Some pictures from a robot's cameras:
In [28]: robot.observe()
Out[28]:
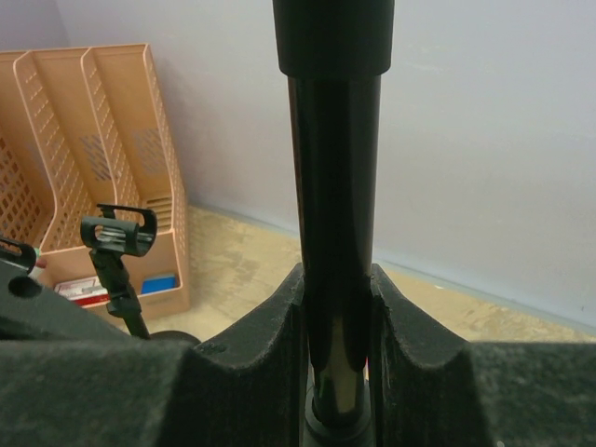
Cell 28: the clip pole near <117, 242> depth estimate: 34.9 cm
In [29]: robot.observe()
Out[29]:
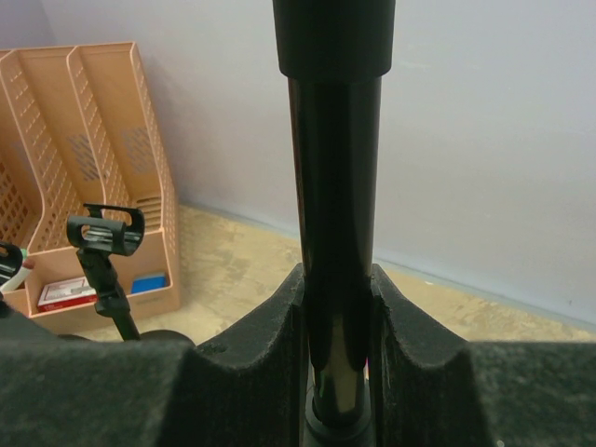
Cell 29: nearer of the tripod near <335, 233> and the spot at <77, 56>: The tripod near <335, 233>
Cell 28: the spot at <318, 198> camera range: 9.0 cm
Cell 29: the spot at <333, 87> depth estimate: 7.6 cm
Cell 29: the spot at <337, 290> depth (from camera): 10.5 cm
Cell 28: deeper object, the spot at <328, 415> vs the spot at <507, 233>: The spot at <507, 233>
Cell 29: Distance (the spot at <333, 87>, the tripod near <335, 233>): 3.4 cm
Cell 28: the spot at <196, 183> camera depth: 79.4 cm
